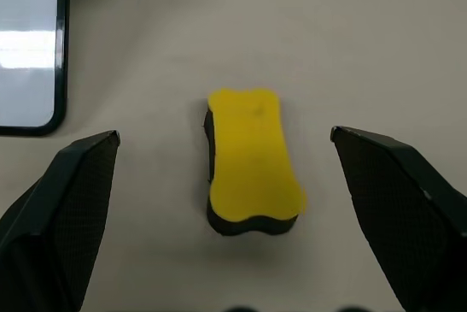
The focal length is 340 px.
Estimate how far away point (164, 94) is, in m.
0.193
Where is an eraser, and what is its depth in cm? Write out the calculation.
Location: (251, 161)
Edges: (252, 89), (256, 231)
Size in the image = √((256 - 252)² + (231 - 89)²) = 142 px
Physical size ≈ 6.7 cm
Distance from the camera = focal length · physical size / size in the image = 340 · 6.7 / 142 = 16.0 cm
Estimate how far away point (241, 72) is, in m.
0.201
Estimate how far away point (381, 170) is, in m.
0.079
